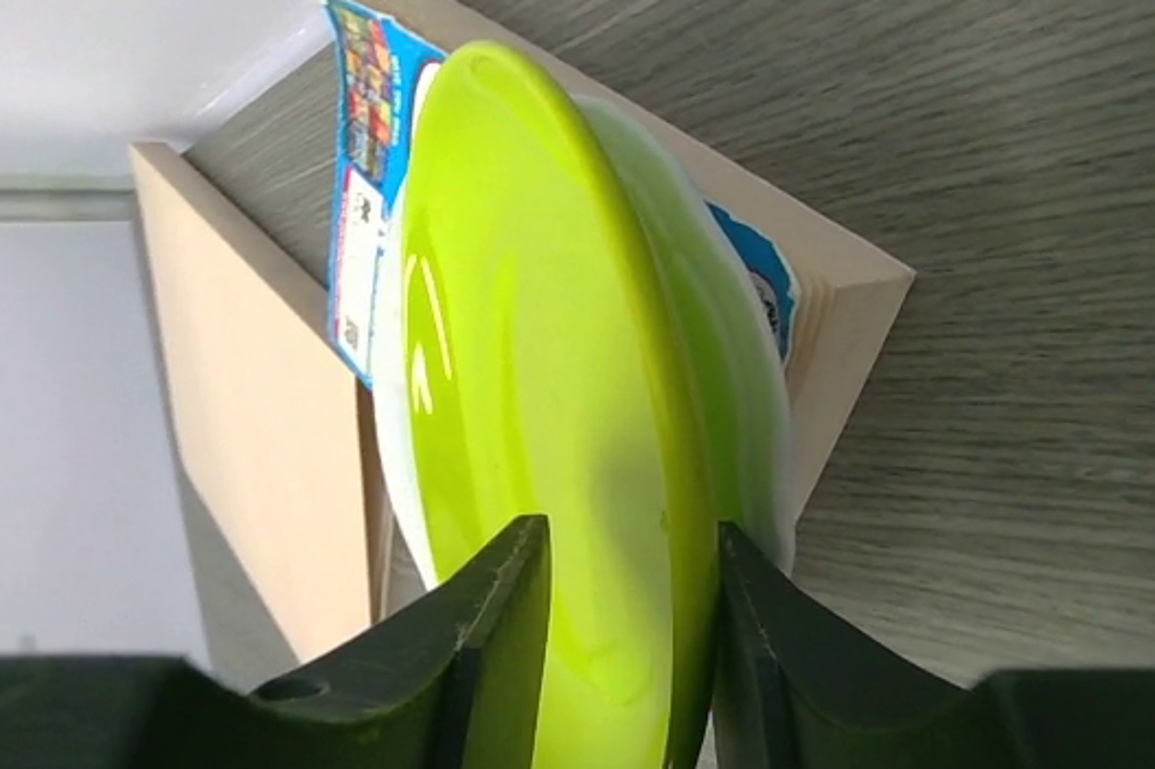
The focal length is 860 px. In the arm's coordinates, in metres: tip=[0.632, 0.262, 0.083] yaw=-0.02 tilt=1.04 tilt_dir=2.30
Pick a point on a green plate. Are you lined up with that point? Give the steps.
Green plate: at (551, 393)
Spot straight below the gripper: (622, 534)
Offset right in the picture ≈ -0.025 m
Offset up in the picture ≈ 0.021 m
Picture right, in the arm's axes = (cos(yaw), sin(yaw)) = (cos(-0.02), sin(-0.02)) = (1.000, -0.020)
Picture up, in the arm's axes = (-sin(yaw), cos(yaw)) = (0.020, 1.000)
Move = offset right × picture right + offset up × picture up = -0.025 × (1.000, -0.020) + 0.021 × (0.020, 1.000) = (-0.025, 0.022) m
Target = tip + move = (0.632, 0.262) + (-0.025, 0.022) = (0.607, 0.284) m
Length of the move = √((-0.025)² + 0.022²) = 0.033 m
Lined up (within 0.02 m)? 0.033 ≥ 0.02, so no
